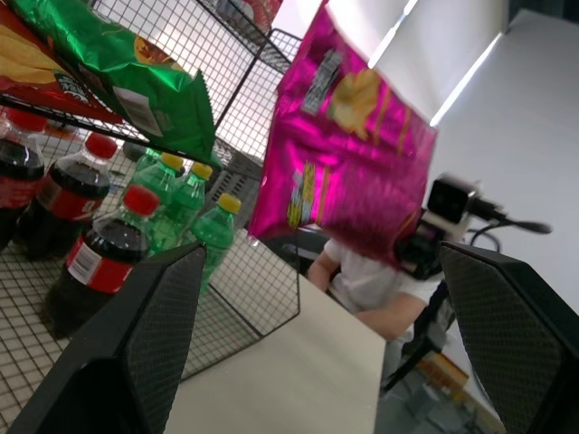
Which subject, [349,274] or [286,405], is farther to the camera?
[349,274]

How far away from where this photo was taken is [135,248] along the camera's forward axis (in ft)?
1.01

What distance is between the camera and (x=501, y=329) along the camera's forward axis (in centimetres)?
7.3

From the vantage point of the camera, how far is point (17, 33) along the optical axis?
17.6 centimetres

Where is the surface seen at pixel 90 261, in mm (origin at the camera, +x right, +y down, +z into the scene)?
(-162, 34, 290)

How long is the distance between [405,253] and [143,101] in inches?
9.74

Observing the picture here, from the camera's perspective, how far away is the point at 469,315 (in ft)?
0.28

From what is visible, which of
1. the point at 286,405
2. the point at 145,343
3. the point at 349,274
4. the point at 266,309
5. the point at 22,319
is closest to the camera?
the point at 145,343

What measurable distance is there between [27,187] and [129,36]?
0.646ft

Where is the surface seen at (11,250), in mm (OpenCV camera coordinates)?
(-287, 30, 363)

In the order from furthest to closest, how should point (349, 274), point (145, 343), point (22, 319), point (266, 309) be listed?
point (349, 274) > point (266, 309) > point (22, 319) > point (145, 343)

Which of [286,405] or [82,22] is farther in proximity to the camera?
[286,405]

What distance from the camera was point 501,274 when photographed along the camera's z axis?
0.07 m

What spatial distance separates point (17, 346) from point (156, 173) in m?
0.24

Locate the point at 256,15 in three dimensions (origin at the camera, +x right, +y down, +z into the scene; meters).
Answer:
(-0.036, -0.241, 0.410)

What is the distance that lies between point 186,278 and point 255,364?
402 mm

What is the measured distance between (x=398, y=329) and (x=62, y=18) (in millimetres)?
1007

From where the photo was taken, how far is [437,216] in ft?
1.11

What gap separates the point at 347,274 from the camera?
4.123ft

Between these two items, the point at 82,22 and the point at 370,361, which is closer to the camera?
the point at 82,22

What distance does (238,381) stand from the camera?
16.03 inches

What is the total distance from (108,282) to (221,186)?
0.43 meters

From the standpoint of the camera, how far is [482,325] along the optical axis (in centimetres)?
8.0
